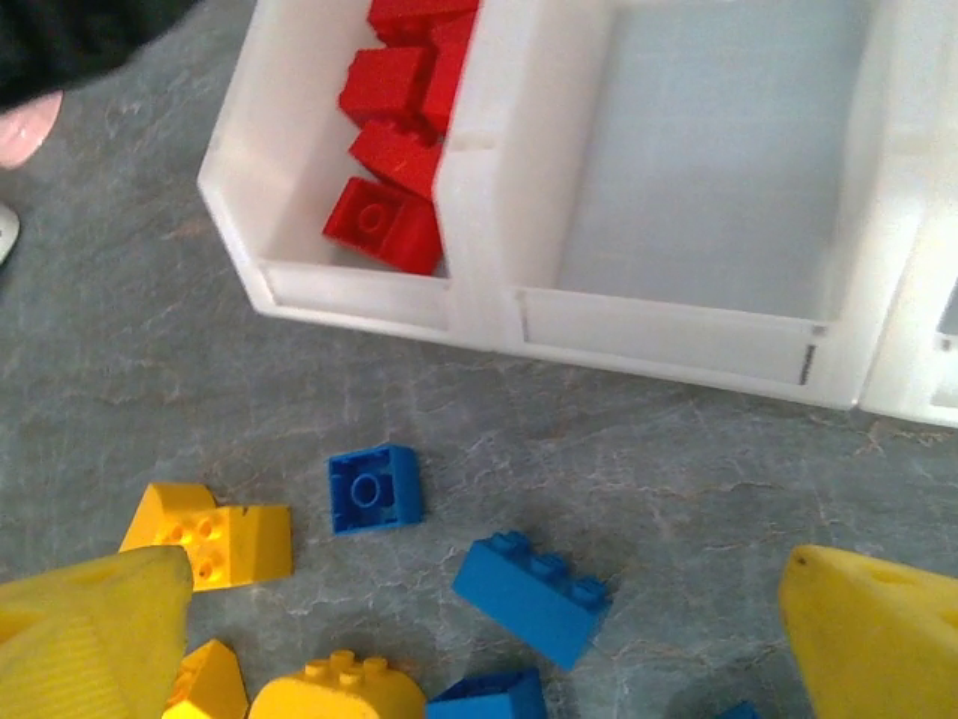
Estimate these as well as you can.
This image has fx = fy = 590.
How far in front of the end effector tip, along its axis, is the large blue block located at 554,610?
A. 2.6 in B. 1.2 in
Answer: A.
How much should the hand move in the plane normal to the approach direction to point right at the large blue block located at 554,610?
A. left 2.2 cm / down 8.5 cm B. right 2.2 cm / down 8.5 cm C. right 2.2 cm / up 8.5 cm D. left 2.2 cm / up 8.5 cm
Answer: B.
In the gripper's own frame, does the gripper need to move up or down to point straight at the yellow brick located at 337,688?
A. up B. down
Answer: B.
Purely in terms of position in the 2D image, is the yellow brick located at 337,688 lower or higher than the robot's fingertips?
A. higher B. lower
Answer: B.
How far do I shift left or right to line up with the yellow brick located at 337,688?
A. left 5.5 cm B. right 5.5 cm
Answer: A.
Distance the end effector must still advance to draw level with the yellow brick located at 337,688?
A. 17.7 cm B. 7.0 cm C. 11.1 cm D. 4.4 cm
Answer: B.
